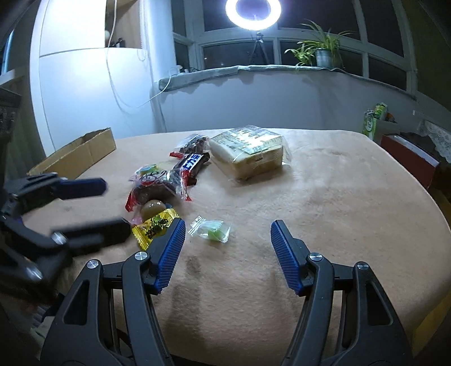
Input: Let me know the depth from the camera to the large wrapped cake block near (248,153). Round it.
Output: 22cm.
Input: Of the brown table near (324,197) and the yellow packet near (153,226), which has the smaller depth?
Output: The yellow packet.
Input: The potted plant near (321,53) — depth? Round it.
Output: 56cm.
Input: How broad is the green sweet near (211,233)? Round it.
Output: 2cm.
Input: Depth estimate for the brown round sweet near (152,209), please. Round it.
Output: 16cm.
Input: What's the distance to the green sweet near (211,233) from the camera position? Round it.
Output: 14cm.
